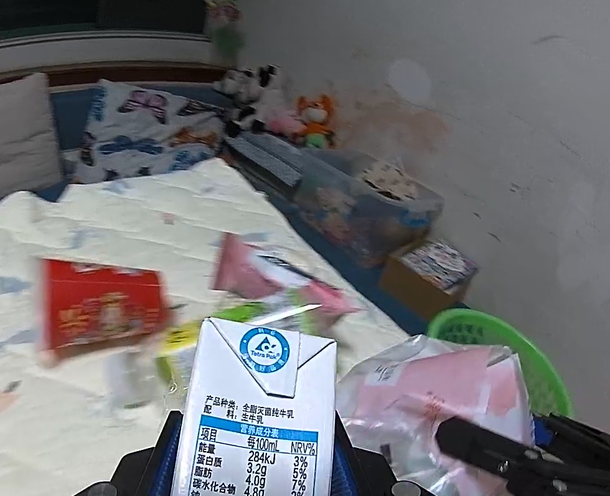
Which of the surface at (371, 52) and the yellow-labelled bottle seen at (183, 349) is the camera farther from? The surface at (371, 52)
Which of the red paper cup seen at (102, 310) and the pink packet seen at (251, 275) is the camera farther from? The pink packet
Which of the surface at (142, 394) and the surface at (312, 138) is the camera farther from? The surface at (312, 138)
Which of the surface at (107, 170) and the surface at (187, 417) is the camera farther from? The surface at (107, 170)
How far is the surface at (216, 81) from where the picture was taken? Approximately 194.6 cm
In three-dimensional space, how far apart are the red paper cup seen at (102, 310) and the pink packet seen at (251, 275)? Approximately 12.6 cm
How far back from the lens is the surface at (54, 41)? Approximately 163.5 cm
